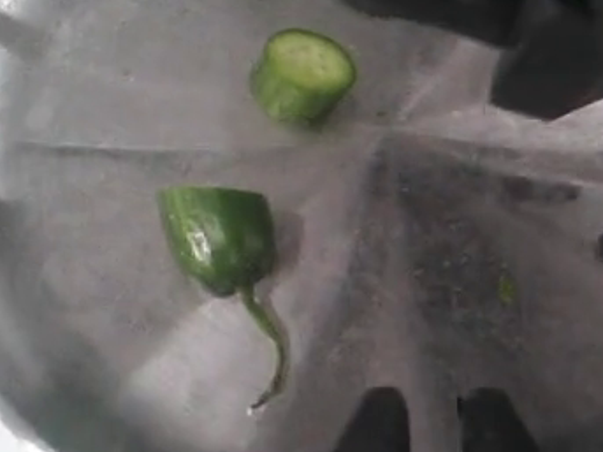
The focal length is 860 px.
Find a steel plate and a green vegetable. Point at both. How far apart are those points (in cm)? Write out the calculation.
Steel plate: pixel (79, 85), depth ~ 25.6 cm
Green vegetable: pixel (301, 76), depth ~ 25.3 cm
Offset in the image plane ~ 6.6 cm
Depth offset = 25.6 - 25.3 = 0.3 cm
Total distance = sqrt(offset in the image plane**2 + depth offset**2) = sqrt(6.6**2 + 0.3**2) = 6.6 cm
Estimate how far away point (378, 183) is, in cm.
25.8
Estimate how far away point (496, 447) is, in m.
0.107
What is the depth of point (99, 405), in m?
0.218
